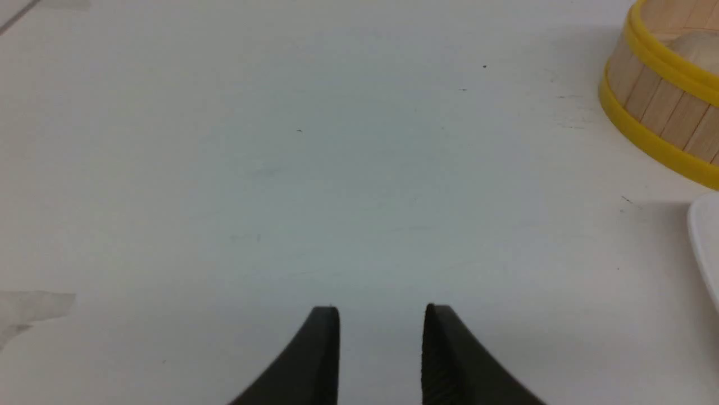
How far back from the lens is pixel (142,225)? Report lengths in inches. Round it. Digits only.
11
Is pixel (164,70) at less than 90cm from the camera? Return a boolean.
True
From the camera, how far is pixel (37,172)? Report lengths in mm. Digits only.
315
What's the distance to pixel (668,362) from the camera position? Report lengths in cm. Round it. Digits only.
24
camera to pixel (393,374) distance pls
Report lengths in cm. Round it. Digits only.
23
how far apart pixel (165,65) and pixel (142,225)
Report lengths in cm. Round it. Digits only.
18
